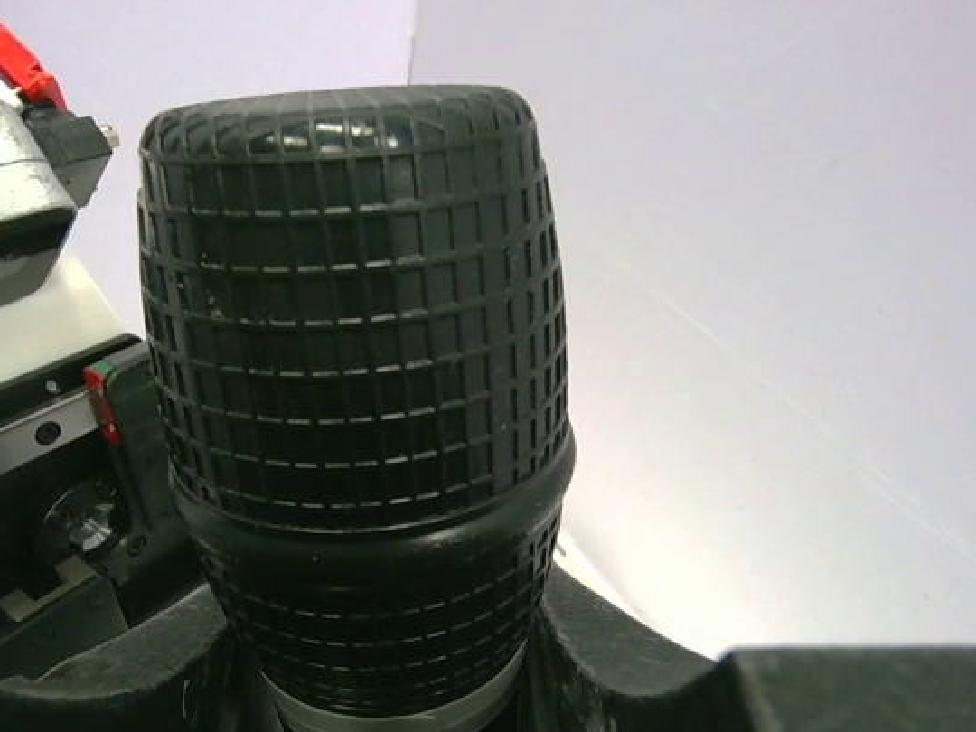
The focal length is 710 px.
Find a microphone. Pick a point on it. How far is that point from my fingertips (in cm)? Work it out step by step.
Where the fingertips would meet: pixel (404, 531), depth ≈ 14.9 cm
Microphone: pixel (353, 293), depth ≈ 6.3 cm
Ahead = object depth − fingertip depth = 6.3 − 14.9 = -8.6 cm
Right of the fingertips ≈ -0.1 cm
Down from the fingertips ≈ -3.2 cm
Total distance = √(ahead² + right² + down²) = √((-8.6)² + (-0.1)² + (-3.2)²) = 9.2 cm
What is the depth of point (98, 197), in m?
0.49
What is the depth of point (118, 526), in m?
0.17
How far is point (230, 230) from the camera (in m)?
0.06
